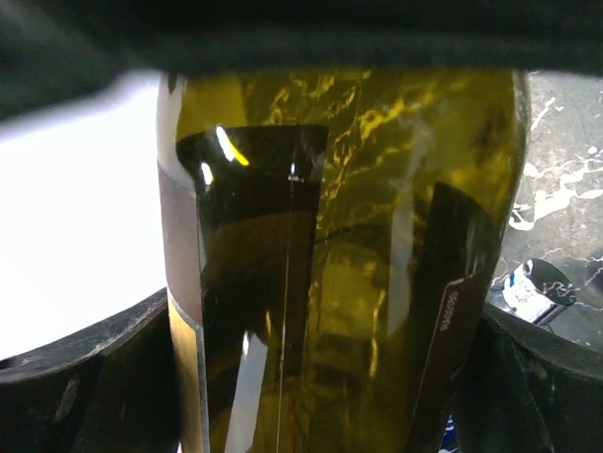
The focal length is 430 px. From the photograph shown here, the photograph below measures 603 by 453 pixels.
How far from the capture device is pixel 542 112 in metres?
0.279

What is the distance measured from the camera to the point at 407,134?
6.4 centimetres

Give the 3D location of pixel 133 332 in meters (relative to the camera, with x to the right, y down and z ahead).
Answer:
(-0.036, 0.023, 0.094)

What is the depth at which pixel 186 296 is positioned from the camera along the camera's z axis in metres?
0.076

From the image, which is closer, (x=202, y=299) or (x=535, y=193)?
(x=202, y=299)

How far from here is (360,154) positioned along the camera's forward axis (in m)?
0.066

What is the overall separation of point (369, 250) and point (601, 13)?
0.140 ft

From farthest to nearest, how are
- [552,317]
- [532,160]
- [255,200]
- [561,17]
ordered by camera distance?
[532,160], [552,317], [255,200], [561,17]

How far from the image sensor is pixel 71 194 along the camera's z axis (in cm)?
67.2

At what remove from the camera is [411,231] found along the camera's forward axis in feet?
0.225

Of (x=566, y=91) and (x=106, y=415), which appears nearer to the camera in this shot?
(x=106, y=415)

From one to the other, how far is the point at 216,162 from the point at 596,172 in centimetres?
27.0

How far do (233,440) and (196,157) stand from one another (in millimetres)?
53

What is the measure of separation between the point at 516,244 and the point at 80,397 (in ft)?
0.986

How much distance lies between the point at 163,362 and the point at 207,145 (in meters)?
0.066

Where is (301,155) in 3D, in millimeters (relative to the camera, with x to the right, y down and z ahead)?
(0, -11, 66)

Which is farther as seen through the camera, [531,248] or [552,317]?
[531,248]

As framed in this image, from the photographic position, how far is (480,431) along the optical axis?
0.326 ft

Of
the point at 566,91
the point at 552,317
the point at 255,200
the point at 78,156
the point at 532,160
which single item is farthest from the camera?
the point at 78,156

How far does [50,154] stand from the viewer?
0.674m

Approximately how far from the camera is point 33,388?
0.062m

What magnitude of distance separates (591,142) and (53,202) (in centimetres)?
68.1

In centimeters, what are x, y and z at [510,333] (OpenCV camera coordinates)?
(4.5, 2.3, 8.9)
